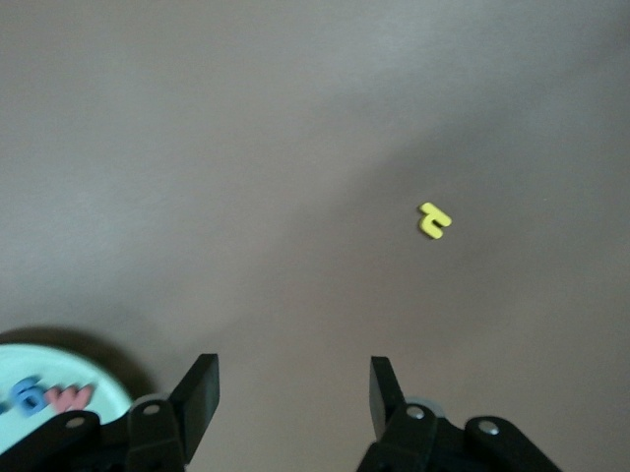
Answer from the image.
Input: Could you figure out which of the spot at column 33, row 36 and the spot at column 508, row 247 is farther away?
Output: the spot at column 508, row 247
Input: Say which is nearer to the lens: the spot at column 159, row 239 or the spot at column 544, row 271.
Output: the spot at column 159, row 239
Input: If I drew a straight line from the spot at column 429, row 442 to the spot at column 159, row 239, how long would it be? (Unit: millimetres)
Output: ~298mm
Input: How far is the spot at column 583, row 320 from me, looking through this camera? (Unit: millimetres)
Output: ~423mm
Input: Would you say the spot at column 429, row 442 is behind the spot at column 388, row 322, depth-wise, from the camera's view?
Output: no
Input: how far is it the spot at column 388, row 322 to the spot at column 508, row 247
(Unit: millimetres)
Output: ~146mm
